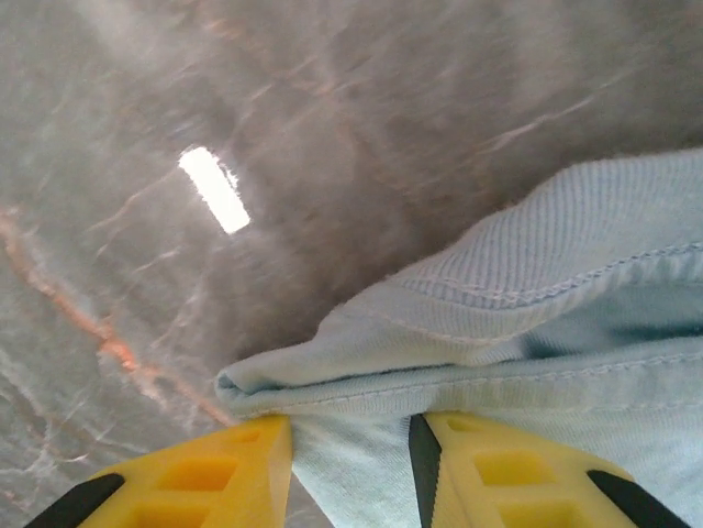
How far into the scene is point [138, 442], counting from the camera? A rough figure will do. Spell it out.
eleven centimetres

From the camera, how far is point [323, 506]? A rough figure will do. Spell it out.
ten centimetres

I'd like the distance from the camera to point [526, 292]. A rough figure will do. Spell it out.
six centimetres

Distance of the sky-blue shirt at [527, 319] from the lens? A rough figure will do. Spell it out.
six centimetres

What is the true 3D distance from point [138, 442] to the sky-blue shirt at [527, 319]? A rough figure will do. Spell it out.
ten centimetres

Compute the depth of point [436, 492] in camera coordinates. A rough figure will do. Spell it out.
seven centimetres

